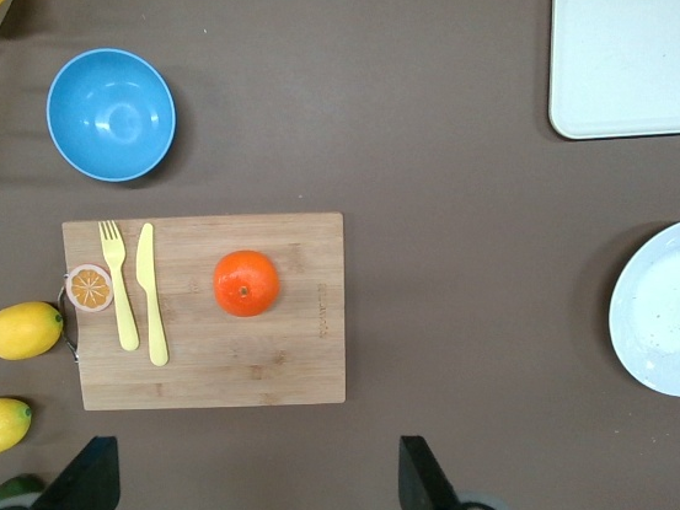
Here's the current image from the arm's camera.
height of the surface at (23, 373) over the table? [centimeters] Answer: 0.0
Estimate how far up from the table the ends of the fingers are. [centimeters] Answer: 41.9
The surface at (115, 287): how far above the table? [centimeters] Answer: 1.8
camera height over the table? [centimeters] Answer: 57.0
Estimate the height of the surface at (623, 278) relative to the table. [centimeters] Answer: 2.0
